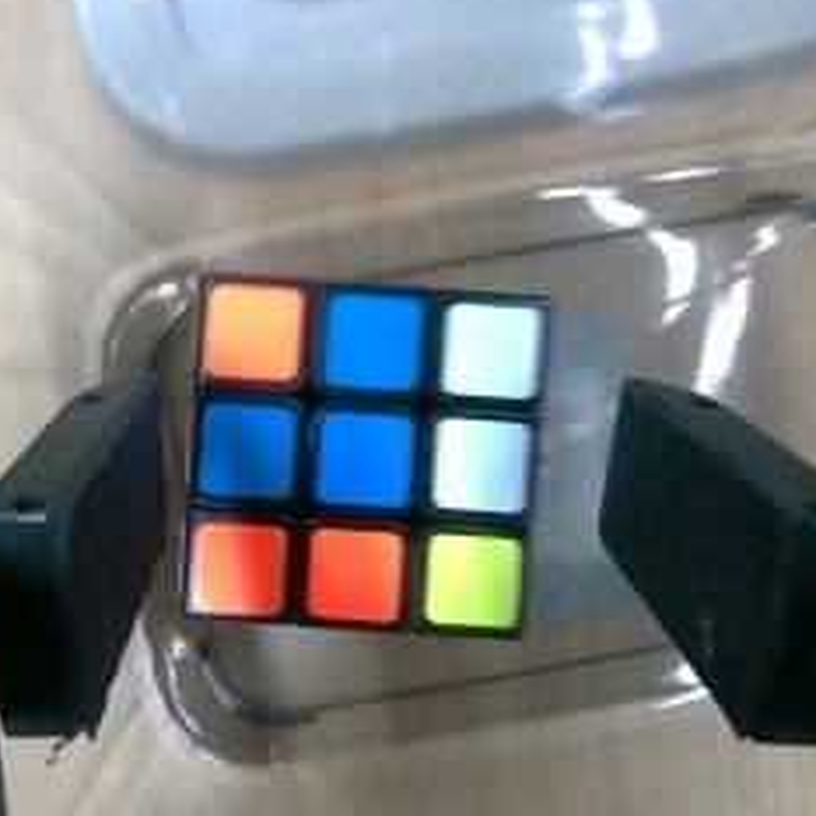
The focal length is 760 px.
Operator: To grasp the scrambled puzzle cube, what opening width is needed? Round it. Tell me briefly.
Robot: 4 cm, roughly.
